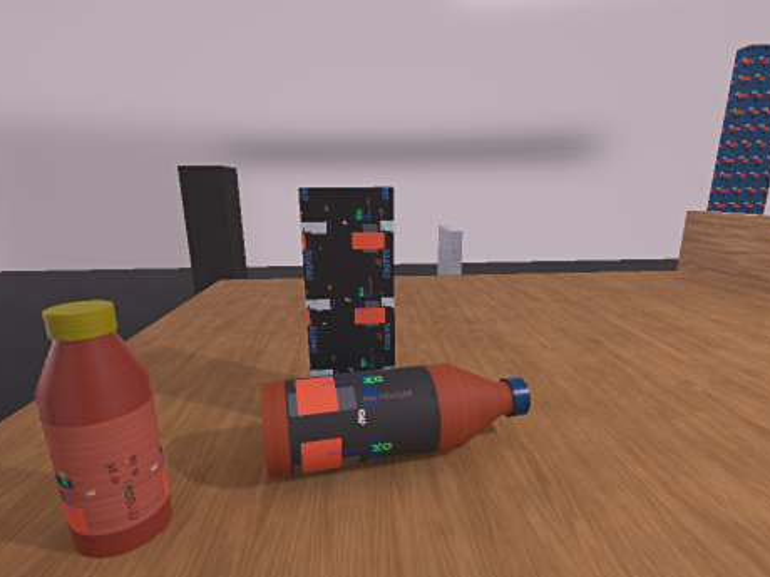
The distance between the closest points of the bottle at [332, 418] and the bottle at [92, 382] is 5.8cm.
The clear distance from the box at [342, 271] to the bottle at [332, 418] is 0.4cm.
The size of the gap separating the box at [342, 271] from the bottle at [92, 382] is 11.7cm.
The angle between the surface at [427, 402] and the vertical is 36 deg.
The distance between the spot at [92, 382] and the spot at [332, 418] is 13.2cm.
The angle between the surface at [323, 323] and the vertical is 0 deg.
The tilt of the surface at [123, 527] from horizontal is 89 deg.
